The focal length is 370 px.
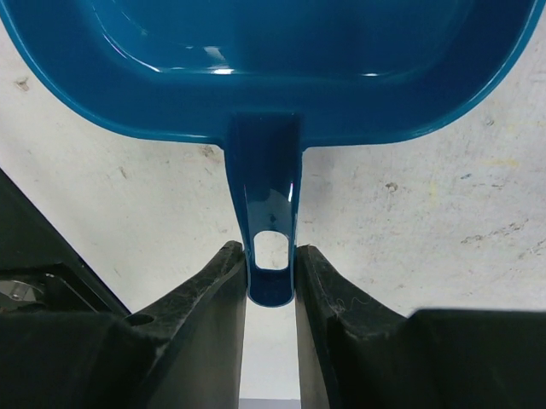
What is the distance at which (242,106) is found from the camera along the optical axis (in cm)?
10.3

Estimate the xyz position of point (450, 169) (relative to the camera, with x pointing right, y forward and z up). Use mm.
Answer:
(75, 155, 15)

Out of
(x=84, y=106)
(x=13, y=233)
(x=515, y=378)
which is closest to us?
(x=515, y=378)

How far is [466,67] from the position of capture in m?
0.093

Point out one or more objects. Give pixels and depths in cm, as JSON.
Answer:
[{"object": "blue dustpan", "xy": [269, 60], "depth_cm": 10.9}]

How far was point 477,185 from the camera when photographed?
0.529 feet

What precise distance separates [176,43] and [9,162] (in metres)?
0.109

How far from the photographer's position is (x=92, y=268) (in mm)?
236

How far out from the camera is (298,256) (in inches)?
5.16

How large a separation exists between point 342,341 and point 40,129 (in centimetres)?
15.0

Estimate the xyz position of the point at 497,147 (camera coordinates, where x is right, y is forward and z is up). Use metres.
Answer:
(0.089, 0.144, 0.022)

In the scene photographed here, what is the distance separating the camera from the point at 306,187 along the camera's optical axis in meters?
0.168

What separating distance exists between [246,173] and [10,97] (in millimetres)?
101

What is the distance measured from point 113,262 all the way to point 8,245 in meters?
0.060

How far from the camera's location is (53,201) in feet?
0.607

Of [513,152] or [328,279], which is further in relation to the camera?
[513,152]

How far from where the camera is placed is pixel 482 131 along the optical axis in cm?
13.9

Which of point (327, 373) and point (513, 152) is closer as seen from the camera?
point (327, 373)
